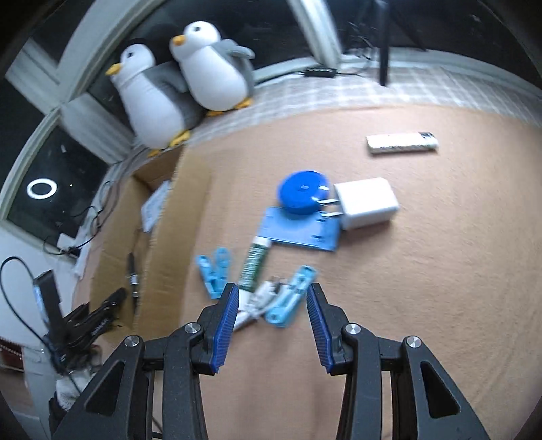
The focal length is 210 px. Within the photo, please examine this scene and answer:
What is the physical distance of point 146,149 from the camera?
0.498m

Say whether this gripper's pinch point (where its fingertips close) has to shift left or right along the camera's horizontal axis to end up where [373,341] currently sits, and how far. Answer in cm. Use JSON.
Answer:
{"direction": "right", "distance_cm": 3.6}

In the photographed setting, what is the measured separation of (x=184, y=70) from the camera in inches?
10.93

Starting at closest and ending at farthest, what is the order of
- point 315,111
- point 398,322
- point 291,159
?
1. point 398,322
2. point 291,159
3. point 315,111

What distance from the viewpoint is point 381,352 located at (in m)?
0.060

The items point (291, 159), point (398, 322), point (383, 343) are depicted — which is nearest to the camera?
point (383, 343)

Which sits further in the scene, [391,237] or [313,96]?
[313,96]

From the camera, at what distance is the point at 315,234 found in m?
0.183

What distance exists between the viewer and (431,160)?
161 millimetres

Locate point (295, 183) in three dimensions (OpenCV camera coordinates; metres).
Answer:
(0.023, -0.050, 0.200)

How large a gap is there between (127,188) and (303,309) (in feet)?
1.115

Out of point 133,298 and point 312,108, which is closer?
point 133,298

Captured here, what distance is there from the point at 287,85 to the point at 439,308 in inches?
16.24

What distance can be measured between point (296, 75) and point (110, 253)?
1.551ft

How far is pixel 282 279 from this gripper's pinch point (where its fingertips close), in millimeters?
55

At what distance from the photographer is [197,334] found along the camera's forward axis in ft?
0.233

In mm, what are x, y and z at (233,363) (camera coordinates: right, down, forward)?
(-37, 121, 168)

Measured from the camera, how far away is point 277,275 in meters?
0.187

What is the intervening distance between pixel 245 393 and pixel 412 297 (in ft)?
0.550

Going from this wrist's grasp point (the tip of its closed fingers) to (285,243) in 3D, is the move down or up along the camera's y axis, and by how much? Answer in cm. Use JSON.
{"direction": "up", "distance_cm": 2.9}

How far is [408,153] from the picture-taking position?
17.5 centimetres

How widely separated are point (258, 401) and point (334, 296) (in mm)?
119

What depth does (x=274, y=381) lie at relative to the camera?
0.148 m

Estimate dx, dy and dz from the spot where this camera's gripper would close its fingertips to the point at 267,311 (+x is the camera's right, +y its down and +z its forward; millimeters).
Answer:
(-5, 26, 35)

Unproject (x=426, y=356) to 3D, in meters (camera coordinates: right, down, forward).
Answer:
(0.055, 0.044, 0.050)

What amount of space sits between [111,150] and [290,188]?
0.724 metres
